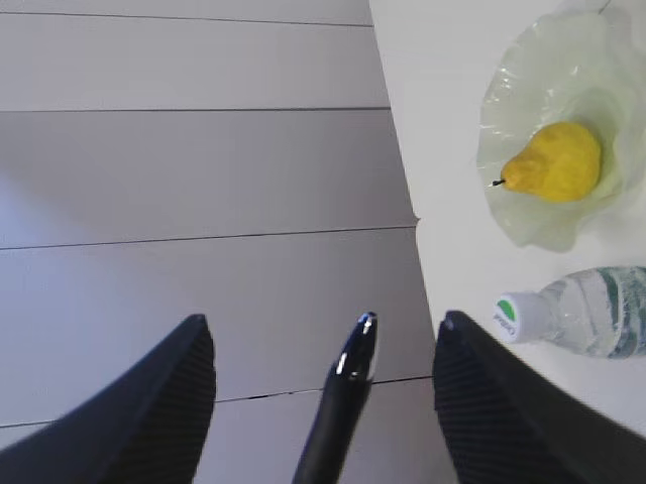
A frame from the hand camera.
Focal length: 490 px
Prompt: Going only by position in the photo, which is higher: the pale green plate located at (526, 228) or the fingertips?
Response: The pale green plate located at (526, 228)

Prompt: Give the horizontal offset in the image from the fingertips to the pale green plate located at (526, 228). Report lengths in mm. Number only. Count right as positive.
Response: +219

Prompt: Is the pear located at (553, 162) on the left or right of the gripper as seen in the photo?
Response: right

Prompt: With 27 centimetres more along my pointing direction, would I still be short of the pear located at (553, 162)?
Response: Yep

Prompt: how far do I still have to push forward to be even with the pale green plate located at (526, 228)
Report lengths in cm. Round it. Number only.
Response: 36

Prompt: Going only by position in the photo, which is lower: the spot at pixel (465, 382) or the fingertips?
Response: The spot at pixel (465, 382)

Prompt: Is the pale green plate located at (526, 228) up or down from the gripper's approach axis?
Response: down

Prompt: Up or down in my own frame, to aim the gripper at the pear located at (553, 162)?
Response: down

